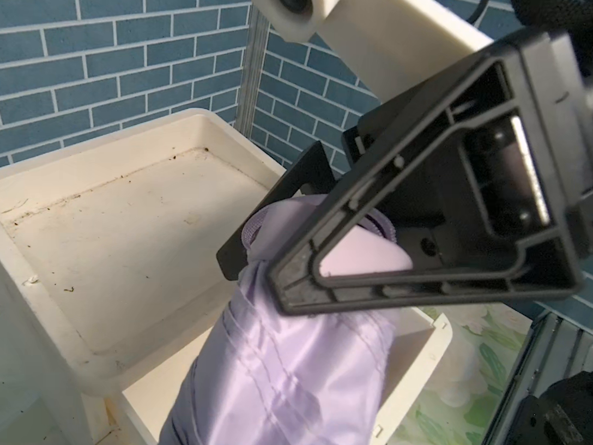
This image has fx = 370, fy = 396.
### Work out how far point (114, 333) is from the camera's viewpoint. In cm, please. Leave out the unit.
21.2

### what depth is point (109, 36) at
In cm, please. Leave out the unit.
56.5

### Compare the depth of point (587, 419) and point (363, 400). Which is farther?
point (587, 419)

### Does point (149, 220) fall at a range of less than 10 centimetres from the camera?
No

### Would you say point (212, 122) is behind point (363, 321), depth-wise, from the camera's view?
Yes

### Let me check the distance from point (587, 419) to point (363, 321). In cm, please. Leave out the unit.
45.1

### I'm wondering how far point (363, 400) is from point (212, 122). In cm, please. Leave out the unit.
33.5

